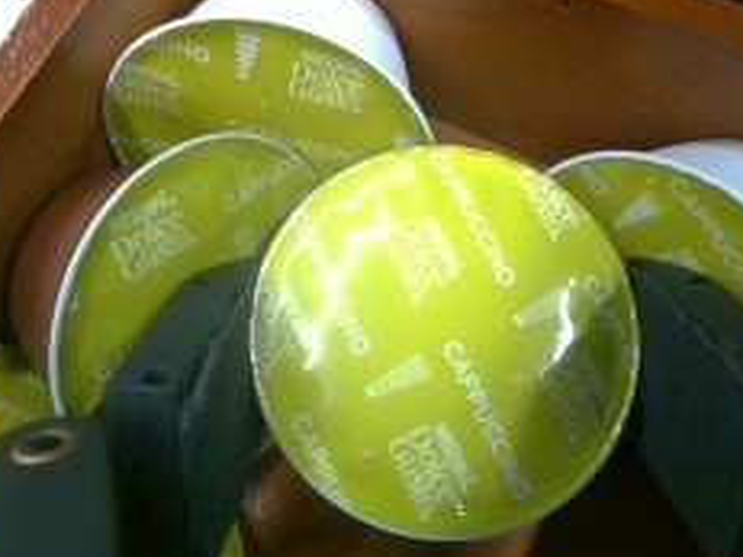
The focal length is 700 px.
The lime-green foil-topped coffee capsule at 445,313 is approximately 4.7 centimetres in width.
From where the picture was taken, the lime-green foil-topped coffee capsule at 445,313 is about 8.3 centimetres away.
